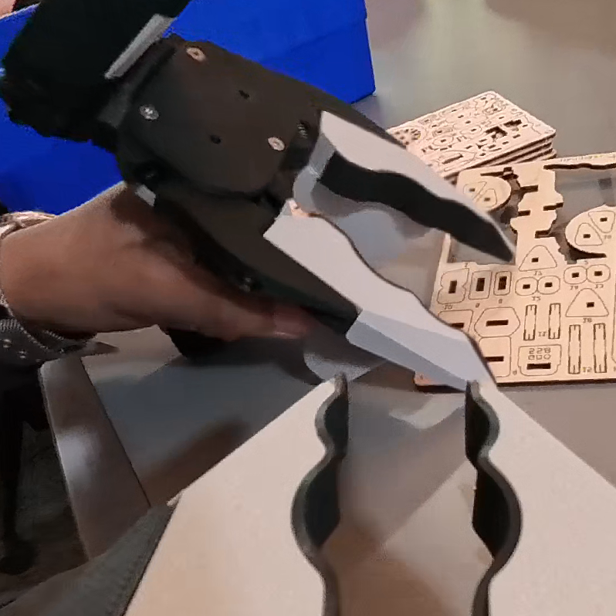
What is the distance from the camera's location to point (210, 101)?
24.1 centimetres

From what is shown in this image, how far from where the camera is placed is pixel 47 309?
0.269 m

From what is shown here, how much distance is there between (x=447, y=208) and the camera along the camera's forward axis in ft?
0.896

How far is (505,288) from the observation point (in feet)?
0.920

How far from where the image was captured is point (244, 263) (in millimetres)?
210

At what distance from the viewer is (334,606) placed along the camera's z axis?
73 millimetres

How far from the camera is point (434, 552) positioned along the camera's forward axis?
0.186 meters
